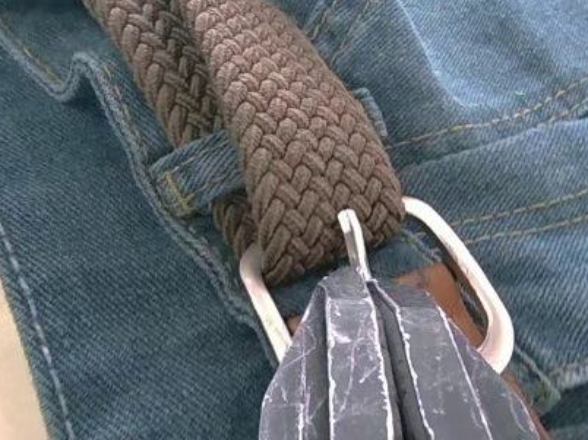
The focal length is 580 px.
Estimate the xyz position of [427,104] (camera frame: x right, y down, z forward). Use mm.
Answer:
(32, -27, 135)

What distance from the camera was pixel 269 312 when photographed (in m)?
0.102

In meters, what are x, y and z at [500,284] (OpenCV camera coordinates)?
(0.042, 0.013, 0.114)

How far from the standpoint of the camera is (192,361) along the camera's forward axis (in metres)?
0.106

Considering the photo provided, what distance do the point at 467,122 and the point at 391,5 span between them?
37 millimetres

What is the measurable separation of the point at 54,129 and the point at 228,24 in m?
0.046

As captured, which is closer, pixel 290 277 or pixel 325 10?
pixel 290 277

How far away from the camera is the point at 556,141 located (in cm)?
13.3

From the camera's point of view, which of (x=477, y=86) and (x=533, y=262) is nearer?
(x=533, y=262)

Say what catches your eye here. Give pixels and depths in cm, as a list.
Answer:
- buckle (462,297): 10.6 cm

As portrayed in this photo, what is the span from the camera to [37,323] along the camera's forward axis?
10.7cm

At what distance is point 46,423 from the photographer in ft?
0.322

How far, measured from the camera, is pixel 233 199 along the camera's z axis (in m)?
0.113

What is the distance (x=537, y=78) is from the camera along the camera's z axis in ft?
0.493

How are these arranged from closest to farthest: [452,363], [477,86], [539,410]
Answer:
1. [452,363]
2. [539,410]
3. [477,86]

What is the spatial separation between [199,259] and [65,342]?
0.093 ft

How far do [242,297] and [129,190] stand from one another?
37mm

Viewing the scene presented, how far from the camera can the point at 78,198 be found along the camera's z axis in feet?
0.402
